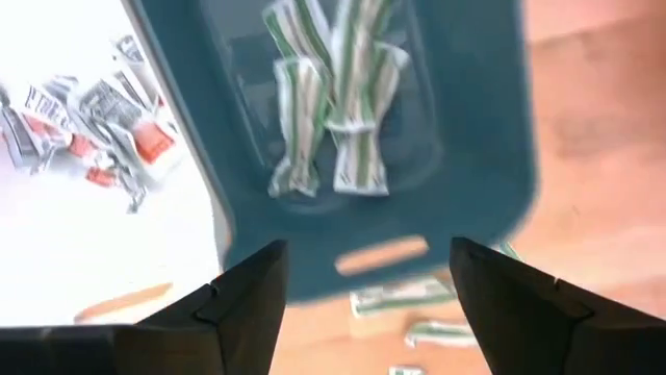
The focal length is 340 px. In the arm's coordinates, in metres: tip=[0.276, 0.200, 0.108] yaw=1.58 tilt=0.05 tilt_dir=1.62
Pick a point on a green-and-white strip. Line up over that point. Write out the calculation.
Green-and-white strip: pixel (359, 178)
Spot straight below the gripper: (344, 167)
Gap right in the picture ~ 0.009 m
Gap up in the picture ~ -0.007 m
Picture right, in the arm's axes = (cos(yaw), sin(yaw)) = (cos(1.58), sin(1.58)) = (-0.009, 1.000)
Picture up, in the arm's axes = (-sin(yaw), cos(yaw)) = (-1.000, -0.009)
Move = gap right * picture right + gap up * picture up = 0.009 * (-0.009, 1.000) + (-0.007) * (-1.000, -0.009) = (0.007, 0.009) m
Goal = tip + move = (0.276, 0.200) + (0.007, 0.009) = (0.283, 0.209) m
Length of the move = sqrt(0.007**2 + 0.009**2) = 0.011 m
Already lined up (within 0.02 m)? 0.011 < 0.02, so yes
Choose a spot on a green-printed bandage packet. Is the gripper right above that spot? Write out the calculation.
Green-printed bandage packet: pixel (302, 73)
Spot straight below the gripper: (344, 167)
Gap right in the picture ~ -0.024 m
Gap up in the picture ~ 0.053 m
Picture right, in the arm's axes = (cos(yaw), sin(yaw)) = (cos(1.58), sin(1.58)) = (-0.009, 1.000)
Picture up, in the arm's axes = (-sin(yaw), cos(yaw)) = (-1.000, -0.009)
Move = gap right * picture right + gap up * picture up = -0.024 * (-0.009, 1.000) + 0.053 * (-1.000, -0.009) = (-0.053, -0.024) m
Goal = tip + move = (0.276, 0.200) + (-0.053, -0.024) = (0.223, 0.176) m
Length of the move = sqrt((-0.053)**2 + (-0.024)**2) = 0.058 m
Lined up (within 0.02 m)? 0.058 >= 0.02, so no
